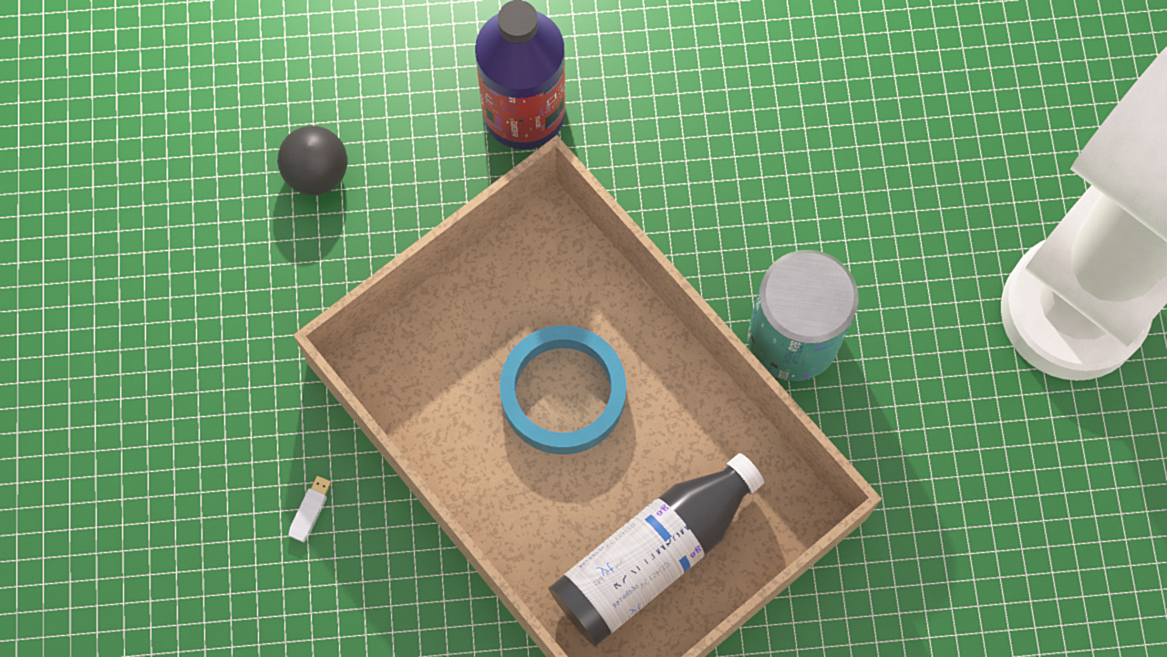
Between the bottle located at <653, 549> and the can located at <802, 314>, how far is it? Measure in m. Return JSON.
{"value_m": 0.21}
Distance between the spot at pixel <802, 511> and the spot at pixel <25, 224> please
Measure in m. Return JSON.
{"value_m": 0.67}
Along the viewing direction, how far away is the can located at <802, 314>? Measure in m. Return JSON.
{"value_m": 1.35}
what's the real distance the spot at pixel <573, 192> to the spot at pixel <1064, 628>
Measure in m. Return JSON.
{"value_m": 0.52}
Find the distance between the spot at pixel <802, 511> and the camera. Measure in m. Return JSON.
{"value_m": 1.41}
Is the bottle located at <653, 549> in excess of 3 m from the lens? Return JSON.
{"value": false}
How much is the distance from the spot at pixel <705, 499> to the spot at pixel <127, 541>? Measure in m. Return JSON.
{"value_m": 0.45}
Guess how far the spot at pixel <573, 192> is from the lens. Measure in m. Return JSON.
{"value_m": 1.48}
